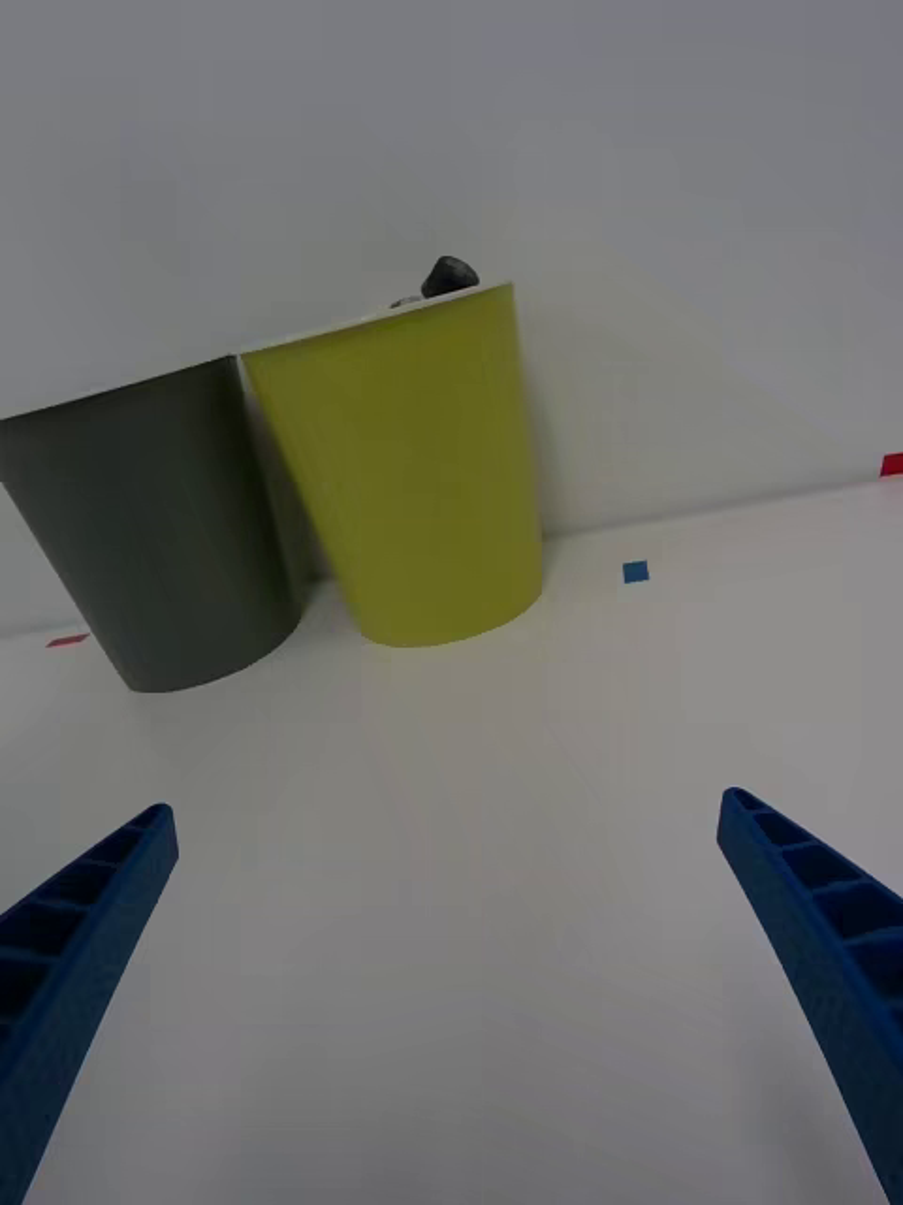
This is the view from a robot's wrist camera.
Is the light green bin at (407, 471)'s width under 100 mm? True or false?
False
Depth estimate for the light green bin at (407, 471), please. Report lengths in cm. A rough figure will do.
48
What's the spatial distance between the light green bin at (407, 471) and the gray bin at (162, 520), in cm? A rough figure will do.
18
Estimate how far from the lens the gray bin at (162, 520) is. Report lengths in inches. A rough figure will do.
20
